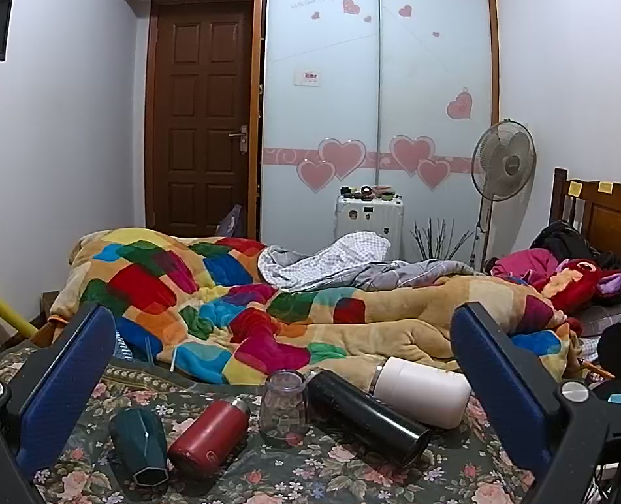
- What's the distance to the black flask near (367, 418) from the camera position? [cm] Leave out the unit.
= 49.6
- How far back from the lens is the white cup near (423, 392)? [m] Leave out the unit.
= 0.523
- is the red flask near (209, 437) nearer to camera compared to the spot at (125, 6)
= Yep
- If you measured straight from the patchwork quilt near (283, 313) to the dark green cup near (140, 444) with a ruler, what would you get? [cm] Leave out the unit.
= 66.1
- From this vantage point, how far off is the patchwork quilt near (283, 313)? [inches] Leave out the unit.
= 41.7
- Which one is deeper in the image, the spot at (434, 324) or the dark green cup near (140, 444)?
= spot at (434, 324)
